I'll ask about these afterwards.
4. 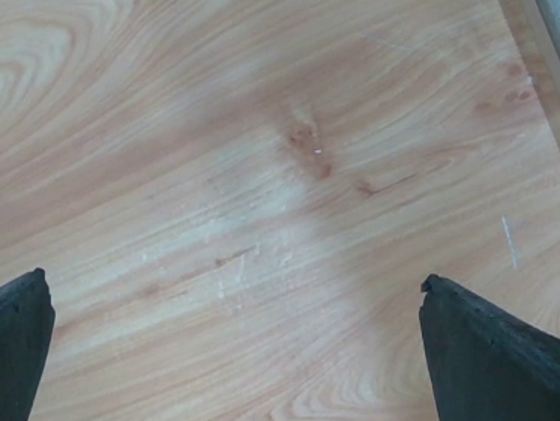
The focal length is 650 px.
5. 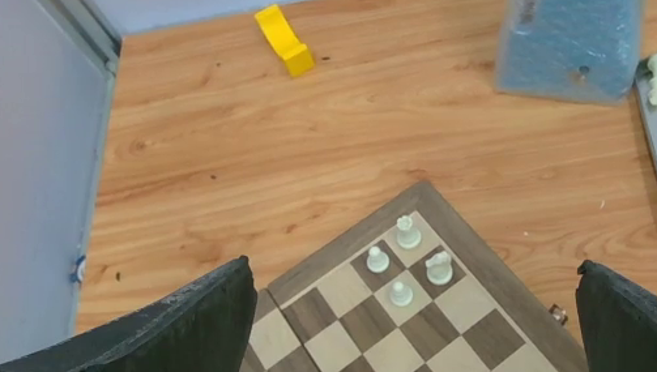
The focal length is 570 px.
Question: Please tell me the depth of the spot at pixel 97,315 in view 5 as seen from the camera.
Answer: About 0.473 meters from the camera.

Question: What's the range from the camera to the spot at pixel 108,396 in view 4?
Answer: 0.328 meters from the camera.

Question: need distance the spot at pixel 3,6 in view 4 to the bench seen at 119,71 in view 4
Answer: Just about 0.063 meters.

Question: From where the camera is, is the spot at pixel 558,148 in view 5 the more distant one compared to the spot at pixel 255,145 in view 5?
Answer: no

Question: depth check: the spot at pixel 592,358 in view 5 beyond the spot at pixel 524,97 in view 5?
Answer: no

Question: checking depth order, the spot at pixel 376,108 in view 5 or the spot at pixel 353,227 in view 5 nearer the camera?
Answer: The spot at pixel 353,227 in view 5 is in front.

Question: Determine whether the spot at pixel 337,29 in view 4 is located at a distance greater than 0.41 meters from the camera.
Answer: no

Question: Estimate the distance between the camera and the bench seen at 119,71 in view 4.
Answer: Approximately 0.294 meters.

